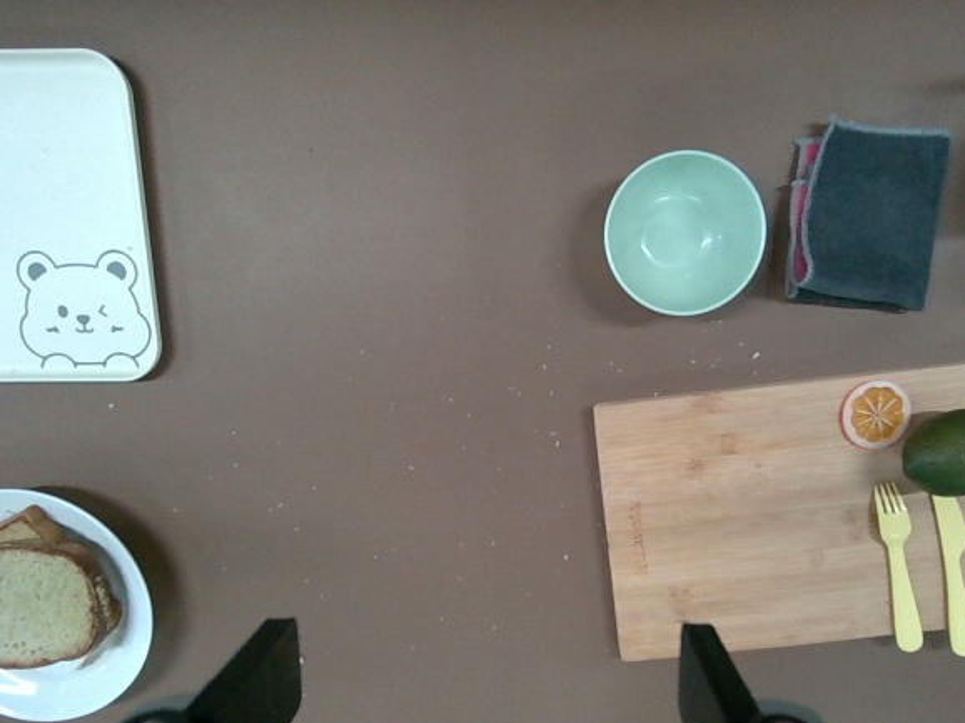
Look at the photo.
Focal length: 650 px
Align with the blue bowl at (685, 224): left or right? It's right for the blue bowl at (685, 224).
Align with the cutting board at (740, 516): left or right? It's right for the cutting board at (740, 516).
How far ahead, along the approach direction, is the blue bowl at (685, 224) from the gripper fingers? Around 37.4 centimeters to go.
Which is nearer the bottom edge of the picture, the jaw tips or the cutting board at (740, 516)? The jaw tips are closer to the bottom edge than the cutting board at (740, 516).
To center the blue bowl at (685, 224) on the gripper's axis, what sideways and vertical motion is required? To line the gripper up with the blue bowl at (685, 224) in its own frame, it should move 13.2 centimeters to the right and 16.1 centimeters up.
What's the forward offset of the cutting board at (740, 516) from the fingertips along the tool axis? 38.6 centimeters ahead.
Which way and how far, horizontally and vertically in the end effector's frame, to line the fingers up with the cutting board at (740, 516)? Shift 19.0 centimeters to the right and 8.4 centimeters down.
